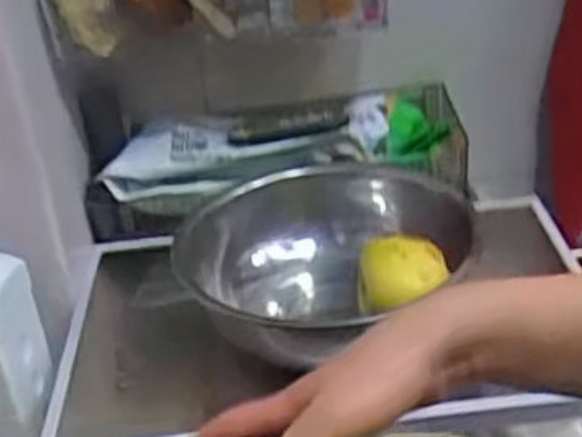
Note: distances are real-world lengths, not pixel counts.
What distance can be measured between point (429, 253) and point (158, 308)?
326 millimetres

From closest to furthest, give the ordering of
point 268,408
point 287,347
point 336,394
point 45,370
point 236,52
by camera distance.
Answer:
1. point 336,394
2. point 268,408
3. point 287,347
4. point 45,370
5. point 236,52

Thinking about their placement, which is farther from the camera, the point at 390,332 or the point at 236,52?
the point at 236,52

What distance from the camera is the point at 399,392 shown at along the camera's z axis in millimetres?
414

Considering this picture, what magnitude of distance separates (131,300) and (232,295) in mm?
187

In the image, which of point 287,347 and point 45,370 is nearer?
point 287,347

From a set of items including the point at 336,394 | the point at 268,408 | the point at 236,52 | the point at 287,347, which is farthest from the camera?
the point at 236,52

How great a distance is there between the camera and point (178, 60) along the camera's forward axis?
79.2 centimetres

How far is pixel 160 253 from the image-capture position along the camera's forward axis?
0.84 m

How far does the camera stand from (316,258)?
0.76 m

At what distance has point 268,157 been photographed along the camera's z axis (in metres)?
0.83

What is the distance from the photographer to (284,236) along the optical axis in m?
0.75

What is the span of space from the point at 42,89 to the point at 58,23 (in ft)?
0.20

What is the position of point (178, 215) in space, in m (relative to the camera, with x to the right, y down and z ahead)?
(-0.104, -0.003, 0.849)

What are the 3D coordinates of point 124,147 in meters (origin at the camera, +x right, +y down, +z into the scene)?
(-0.149, -0.064, 0.834)

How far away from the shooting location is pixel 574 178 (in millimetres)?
894

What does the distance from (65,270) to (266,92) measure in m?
0.25

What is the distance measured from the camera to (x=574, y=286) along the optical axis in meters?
0.44

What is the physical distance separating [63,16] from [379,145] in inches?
11.91

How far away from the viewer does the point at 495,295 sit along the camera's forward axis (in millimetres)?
431

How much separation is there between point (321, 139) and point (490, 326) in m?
0.43

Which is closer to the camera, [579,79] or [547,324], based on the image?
[547,324]

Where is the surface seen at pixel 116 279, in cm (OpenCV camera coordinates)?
(-15.8, 5.6, 83.9)
